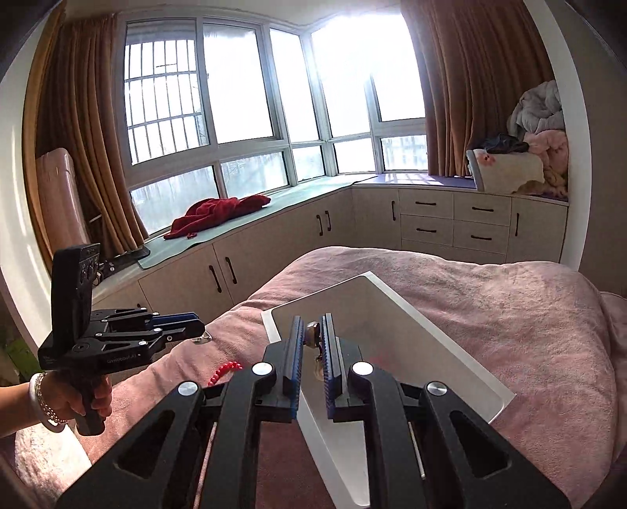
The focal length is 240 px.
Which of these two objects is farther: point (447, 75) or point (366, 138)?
point (366, 138)

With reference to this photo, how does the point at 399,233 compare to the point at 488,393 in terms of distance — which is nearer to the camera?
the point at 488,393

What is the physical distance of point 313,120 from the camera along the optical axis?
7.039 feet

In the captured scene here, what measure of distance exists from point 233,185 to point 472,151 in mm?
1621

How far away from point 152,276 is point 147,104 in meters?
1.527

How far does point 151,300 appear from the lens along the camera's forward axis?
2.529 feet

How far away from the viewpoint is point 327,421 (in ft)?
0.872

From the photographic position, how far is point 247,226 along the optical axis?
1065mm

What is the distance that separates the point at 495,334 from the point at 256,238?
102.2 centimetres

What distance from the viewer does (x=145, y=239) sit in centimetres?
119.3

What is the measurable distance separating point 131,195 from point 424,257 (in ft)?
5.139

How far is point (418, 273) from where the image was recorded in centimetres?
49.5

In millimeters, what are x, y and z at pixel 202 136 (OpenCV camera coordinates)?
(-811, -906, 1453)

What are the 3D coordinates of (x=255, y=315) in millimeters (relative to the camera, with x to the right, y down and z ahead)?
(-127, 119, 507)

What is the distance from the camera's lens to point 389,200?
1474mm

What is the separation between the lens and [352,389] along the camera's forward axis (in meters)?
0.070

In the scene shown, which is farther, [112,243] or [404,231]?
[404,231]

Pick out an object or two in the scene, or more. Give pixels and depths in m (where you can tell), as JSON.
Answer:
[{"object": "red garment", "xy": [219, 213], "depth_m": 1.146}, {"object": "small metallic earring", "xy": [313, 331], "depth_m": 0.116}, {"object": "red bead bracelet", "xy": [225, 370]}, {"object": "box", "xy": [450, 345], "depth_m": 0.219}]
